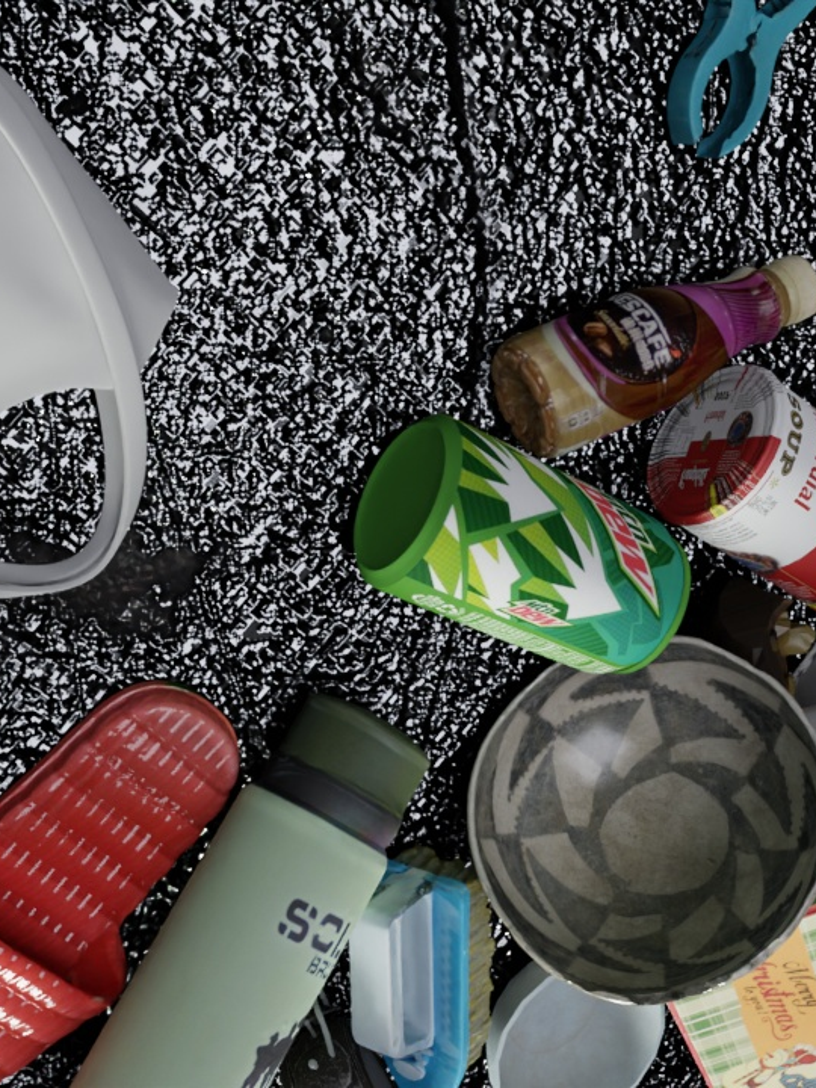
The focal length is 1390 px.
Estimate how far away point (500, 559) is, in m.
0.603
